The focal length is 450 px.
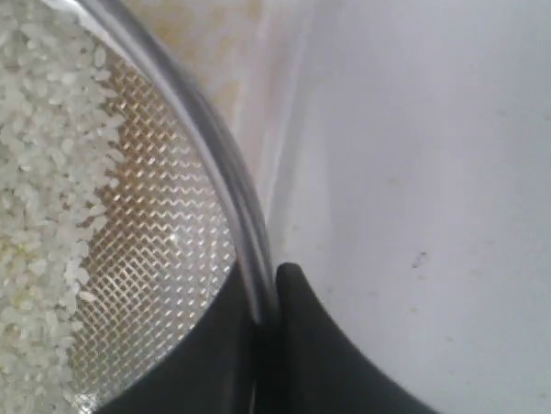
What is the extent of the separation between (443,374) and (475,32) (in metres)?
0.125

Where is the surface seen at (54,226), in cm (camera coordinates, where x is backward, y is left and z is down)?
(-15.0, 7.3, 0.6)

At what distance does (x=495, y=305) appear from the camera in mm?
170

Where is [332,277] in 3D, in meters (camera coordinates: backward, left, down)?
(-0.173, -0.022, 0.027)

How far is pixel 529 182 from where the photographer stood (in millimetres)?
160

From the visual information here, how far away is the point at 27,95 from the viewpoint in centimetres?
14.2

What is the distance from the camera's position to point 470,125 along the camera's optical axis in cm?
15.7

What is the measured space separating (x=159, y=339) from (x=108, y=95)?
79 millimetres

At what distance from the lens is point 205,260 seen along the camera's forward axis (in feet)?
0.463

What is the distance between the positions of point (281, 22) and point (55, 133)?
8.3cm

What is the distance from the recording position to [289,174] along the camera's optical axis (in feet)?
0.544

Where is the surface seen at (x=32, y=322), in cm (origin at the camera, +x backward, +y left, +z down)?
(-15.5, 8.2, 3.9)

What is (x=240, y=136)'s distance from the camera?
0.162 meters

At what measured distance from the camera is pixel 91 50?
0.452ft

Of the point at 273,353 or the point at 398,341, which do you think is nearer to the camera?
the point at 273,353

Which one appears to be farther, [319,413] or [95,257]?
[95,257]

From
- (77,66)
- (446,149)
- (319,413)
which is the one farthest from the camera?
(446,149)

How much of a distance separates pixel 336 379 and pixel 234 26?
0.402ft

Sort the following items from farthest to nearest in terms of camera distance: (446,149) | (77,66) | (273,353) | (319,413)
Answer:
(446,149) > (77,66) > (273,353) > (319,413)

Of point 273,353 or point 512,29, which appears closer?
point 273,353

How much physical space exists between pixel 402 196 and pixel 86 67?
0.115 m

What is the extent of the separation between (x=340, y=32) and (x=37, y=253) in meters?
0.126

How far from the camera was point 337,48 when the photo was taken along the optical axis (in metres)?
0.154
